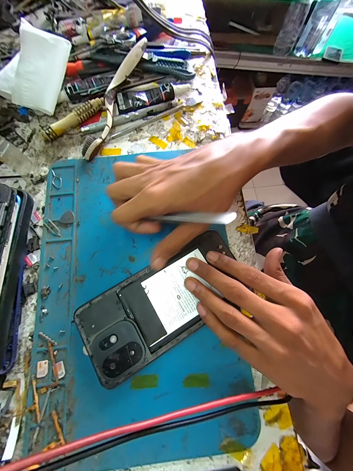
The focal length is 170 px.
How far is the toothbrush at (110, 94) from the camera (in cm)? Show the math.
Edges: (138, 41), (88, 161)
Physical span across the line of sight ~ 16.5 cm
Apparent span = sqrt((138 - 88)**2 + (161 - 41)**2) = 130 px
Distance from the camera = focal length * physical span / apparent span = 170 * 16.5 / 130 = 21.6 cm
